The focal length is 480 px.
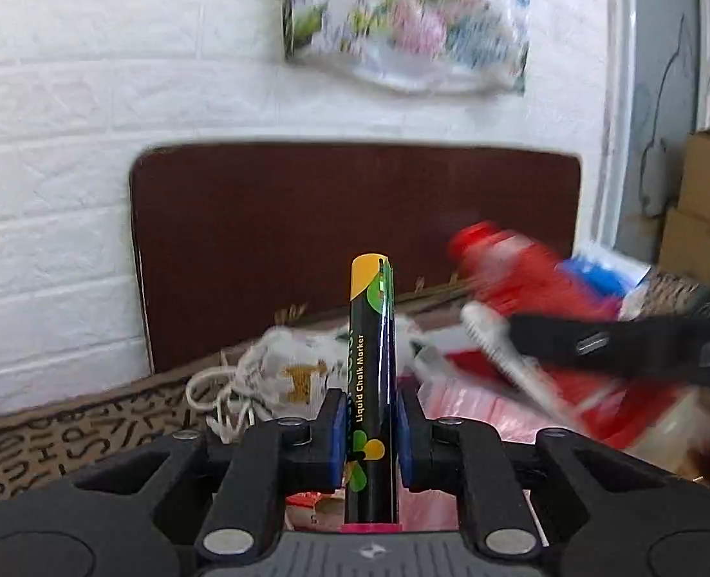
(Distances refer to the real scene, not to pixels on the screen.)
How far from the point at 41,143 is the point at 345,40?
0.31 meters

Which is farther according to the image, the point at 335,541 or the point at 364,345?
the point at 364,345

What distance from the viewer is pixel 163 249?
1.362ft

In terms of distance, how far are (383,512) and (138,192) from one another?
0.36m

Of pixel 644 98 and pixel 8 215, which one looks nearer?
pixel 8 215

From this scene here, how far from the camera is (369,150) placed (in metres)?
0.51

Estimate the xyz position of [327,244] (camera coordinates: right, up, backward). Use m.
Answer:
(-0.029, 0.047, -0.515)

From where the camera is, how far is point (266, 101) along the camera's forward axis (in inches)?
17.43

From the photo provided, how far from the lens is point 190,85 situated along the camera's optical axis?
39.4cm

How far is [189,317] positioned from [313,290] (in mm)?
139

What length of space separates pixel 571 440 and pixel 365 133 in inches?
18.93

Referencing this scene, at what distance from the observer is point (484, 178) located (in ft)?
2.08

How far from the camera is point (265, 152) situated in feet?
1.46

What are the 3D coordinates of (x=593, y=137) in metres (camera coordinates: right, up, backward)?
(0.470, 0.300, -0.847)

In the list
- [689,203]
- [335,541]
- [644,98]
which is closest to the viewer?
[335,541]

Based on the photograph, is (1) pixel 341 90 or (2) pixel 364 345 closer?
(2) pixel 364 345

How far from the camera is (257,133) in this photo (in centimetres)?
44.7

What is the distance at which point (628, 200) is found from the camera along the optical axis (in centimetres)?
104.5

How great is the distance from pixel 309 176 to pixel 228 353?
0.19m

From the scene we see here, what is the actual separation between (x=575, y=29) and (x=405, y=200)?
0.52m

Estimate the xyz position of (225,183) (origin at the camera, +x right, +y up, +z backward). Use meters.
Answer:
(-0.119, 0.096, -0.432)

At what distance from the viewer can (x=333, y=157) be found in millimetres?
491

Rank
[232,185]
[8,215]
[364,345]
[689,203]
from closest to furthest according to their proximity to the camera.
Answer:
[364,345]
[8,215]
[232,185]
[689,203]
